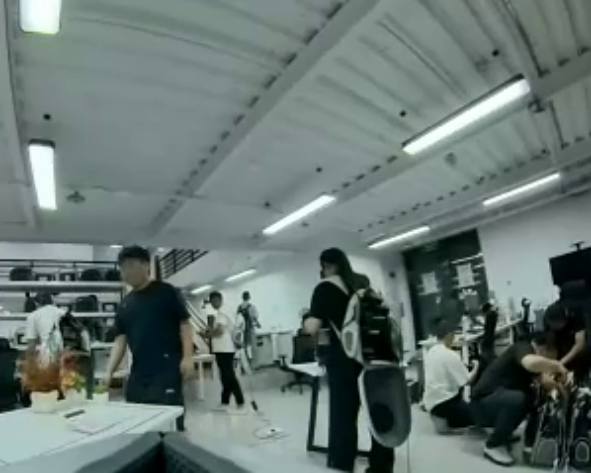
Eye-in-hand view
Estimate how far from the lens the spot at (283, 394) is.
The camera sees the spot at (283, 394) at a depth of 4.42 m.
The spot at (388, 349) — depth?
Seen from the camera, the spot at (388, 349) lies at a depth of 1.81 m.
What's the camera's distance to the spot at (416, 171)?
Seen from the camera, the spot at (416, 171) lies at a depth of 4.19 m.
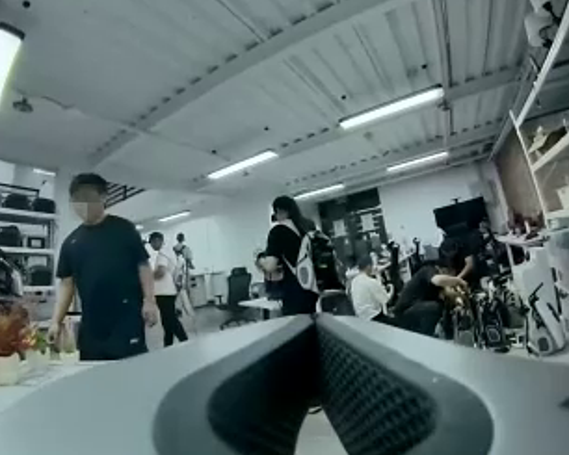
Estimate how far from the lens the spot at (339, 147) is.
The camera sees the spot at (339, 147) at a depth of 4.38 m.
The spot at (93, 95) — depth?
Seen from the camera, the spot at (93, 95) lies at a depth of 2.41 m.
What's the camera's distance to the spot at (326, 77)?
Seen from the camera, the spot at (326, 77) lies at a depth of 2.68 m.
